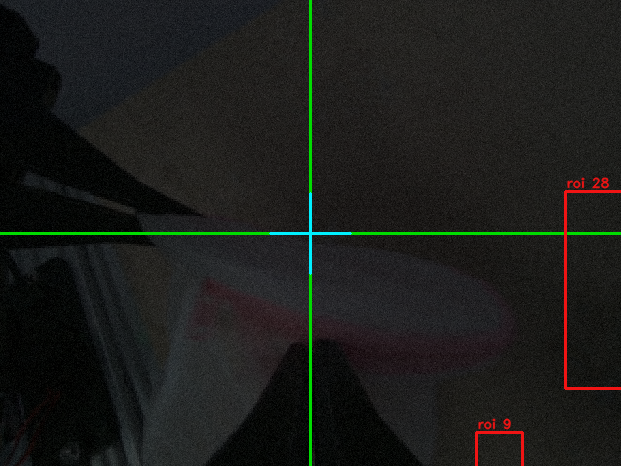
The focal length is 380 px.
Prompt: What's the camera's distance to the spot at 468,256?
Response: Around 30.5 cm.

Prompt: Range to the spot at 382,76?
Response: Around 40.5 cm.

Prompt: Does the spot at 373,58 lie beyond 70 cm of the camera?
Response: No.

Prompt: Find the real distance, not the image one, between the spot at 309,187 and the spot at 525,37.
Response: Around 27.1 cm.

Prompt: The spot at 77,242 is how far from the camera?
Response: Around 12.6 cm.

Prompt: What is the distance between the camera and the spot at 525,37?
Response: Around 38.5 cm.

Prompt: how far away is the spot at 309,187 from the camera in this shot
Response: Around 36.7 cm.

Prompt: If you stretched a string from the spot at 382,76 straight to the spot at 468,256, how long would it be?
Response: Around 21.7 cm.

